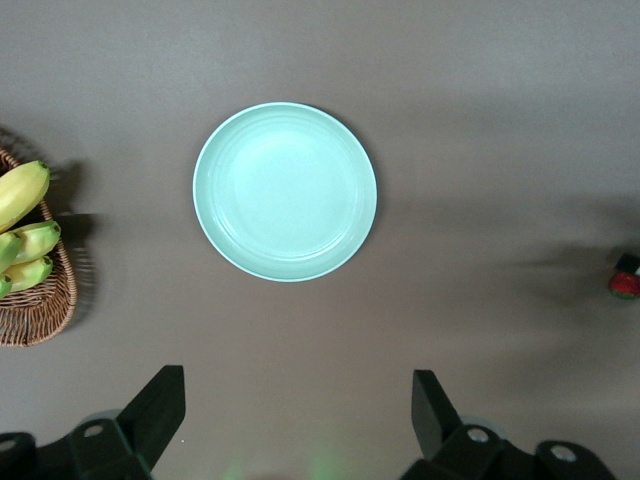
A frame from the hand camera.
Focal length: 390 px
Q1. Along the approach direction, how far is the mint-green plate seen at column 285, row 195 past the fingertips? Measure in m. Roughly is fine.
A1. 0.28 meters

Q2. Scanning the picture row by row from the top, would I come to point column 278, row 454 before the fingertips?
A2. no

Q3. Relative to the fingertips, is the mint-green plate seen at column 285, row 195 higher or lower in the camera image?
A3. higher

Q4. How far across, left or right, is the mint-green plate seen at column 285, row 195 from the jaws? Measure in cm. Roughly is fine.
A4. left: 3 centimeters

